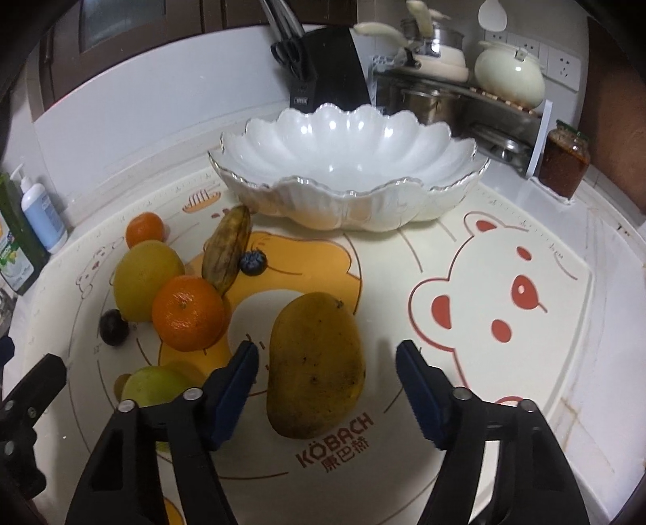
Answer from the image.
From where the camera is, is the point at x=183, y=148 the more distant one compared to the point at x=221, y=215? Reply YES or NO.
=> YES
how far between the point at x=213, y=201 and the point at x=221, y=215
=> about 39 mm
Of the point at x=381, y=447 and the point at x=401, y=136, is the latter farther from the camera? Reply YES or NO.
=> YES
quick q: the point at x=141, y=344 farther from cam than the point at x=319, y=429? Reply YES or NO.
=> YES
what is distance of the point at x=213, y=201 to the camera
=> about 267 mm
Give an estimate of the distance between the point at x=401, y=136 and the point at x=141, y=344.
=> about 383 mm
What is the direct line distance between the point at x=319, y=429 and the point at x=381, y=447?
=> about 39 mm
